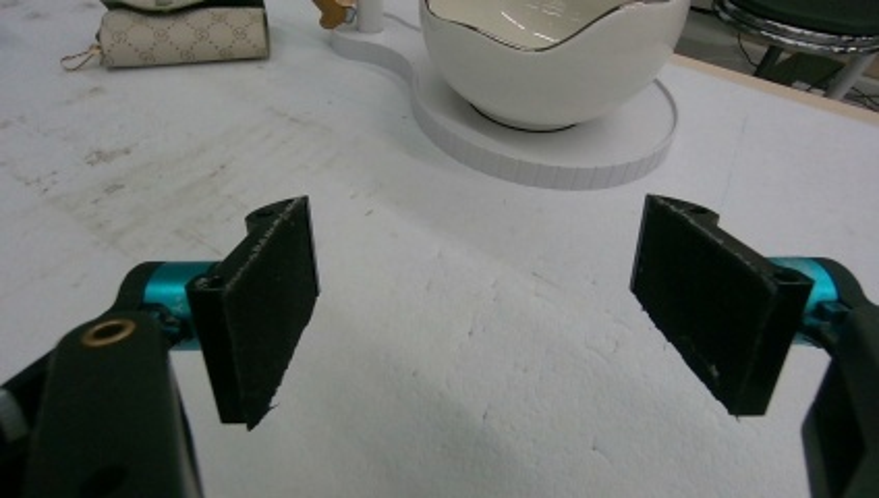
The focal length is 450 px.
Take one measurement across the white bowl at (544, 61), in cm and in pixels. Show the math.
Actual span ≈ 11.1 cm
Opposite edges: (434, 65), (662, 65)
Span in pixels = 662 − 434 = 228 px
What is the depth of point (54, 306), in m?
0.172
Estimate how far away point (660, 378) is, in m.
0.168
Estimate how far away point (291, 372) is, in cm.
16.0
